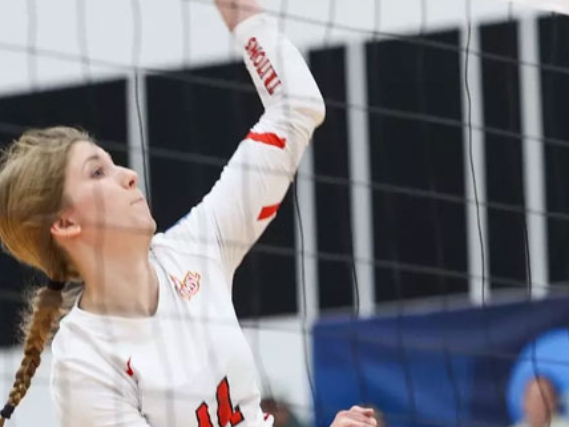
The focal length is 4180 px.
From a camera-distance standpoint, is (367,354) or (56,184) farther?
(367,354)

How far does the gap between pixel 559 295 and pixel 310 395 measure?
1718mm

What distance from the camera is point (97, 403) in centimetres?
887

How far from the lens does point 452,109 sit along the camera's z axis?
21.5 m

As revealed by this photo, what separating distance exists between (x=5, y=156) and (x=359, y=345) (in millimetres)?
10623

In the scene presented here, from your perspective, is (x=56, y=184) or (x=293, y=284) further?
(x=293, y=284)

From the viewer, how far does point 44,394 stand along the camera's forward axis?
22401mm

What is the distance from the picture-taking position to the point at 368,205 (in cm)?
2199

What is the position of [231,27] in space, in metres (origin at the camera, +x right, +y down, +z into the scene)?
(-0.13, -0.45, 10.10)

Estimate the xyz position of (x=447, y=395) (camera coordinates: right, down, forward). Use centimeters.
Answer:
(77, 86, 1983)

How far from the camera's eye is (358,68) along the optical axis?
21.9m

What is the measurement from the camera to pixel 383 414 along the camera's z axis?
19.5 meters

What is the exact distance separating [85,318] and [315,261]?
12.6 m

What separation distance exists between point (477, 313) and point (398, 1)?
280 centimetres

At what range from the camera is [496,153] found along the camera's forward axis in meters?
21.4

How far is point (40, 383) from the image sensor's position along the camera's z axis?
859 inches

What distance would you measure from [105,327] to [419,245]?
12.4 meters

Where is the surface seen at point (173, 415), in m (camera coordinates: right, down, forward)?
(-0.24, 0.44, 9.10)

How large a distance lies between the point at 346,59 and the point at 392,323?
2.10m

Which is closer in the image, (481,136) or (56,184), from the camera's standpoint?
(56,184)

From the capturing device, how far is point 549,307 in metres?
19.7
